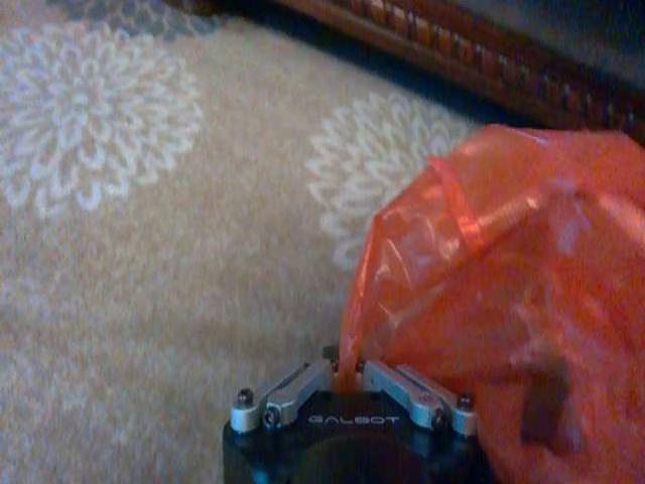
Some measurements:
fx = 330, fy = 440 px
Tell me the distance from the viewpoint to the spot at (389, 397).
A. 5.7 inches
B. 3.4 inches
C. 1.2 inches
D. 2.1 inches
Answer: A
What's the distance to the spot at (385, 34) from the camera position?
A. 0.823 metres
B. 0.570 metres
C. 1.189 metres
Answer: B
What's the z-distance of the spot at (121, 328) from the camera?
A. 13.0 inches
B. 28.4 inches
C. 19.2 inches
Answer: A
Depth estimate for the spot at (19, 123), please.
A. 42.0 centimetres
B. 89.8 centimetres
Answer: A
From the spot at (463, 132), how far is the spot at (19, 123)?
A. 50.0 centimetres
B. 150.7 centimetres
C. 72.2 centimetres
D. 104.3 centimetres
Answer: C
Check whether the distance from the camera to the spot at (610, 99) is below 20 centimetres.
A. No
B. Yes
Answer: A
